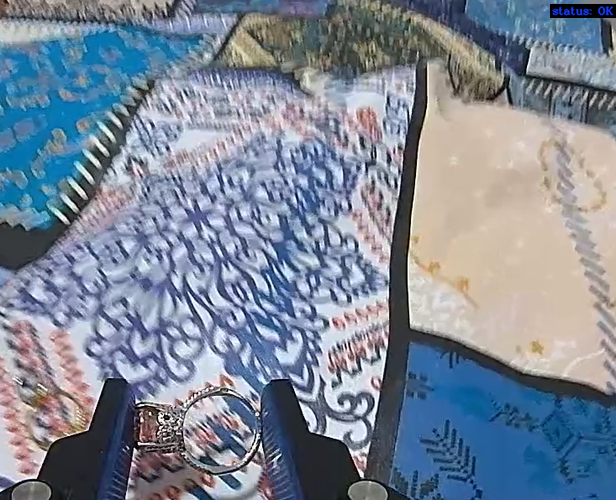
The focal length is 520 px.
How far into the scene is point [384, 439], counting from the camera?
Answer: approximately 5.6 in
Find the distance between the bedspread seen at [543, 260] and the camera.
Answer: approximately 8.9 in
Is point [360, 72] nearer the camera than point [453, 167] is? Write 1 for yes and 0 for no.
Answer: 0
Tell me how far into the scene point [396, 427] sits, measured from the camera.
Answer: approximately 5.7 in
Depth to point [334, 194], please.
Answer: approximately 8.1 in
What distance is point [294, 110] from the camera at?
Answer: approximately 9.7 in
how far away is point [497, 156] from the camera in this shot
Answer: approximately 10.4 in
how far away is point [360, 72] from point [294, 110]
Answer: approximately 6.7 in
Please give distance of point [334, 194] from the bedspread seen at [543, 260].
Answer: approximately 4.1 in
